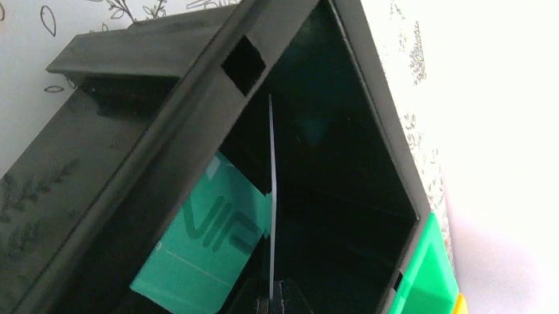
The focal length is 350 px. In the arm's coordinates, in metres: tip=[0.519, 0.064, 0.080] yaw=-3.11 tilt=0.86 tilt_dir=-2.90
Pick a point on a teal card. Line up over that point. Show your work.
Teal card: pixel (190, 272)
Going straight down, the gripper lands at: (171, 242)
Error right in the picture ~ 0.007 m
Error up in the picture ~ -0.016 m
Picture right, in the arm's axes = (cos(yaw), sin(yaw)) = (cos(-3.11), sin(-3.11)) = (-1.000, -0.032)
Picture up, in the arm's axes = (-sin(yaw), cos(yaw)) = (0.032, -1.000)
Move = error right * picture right + error up * picture up = 0.007 * (-1.000, -0.032) + (-0.016) * (0.032, -1.000) = (-0.008, 0.016) m
Goal = tip + move = (0.519, 0.064) + (-0.008, 0.016) = (0.511, 0.080) m
Length of the move = sqrt((-0.008)**2 + 0.016**2) = 0.018 m
Lined up before the move (within 0.02 m)? 0.018 < 0.02, so yes
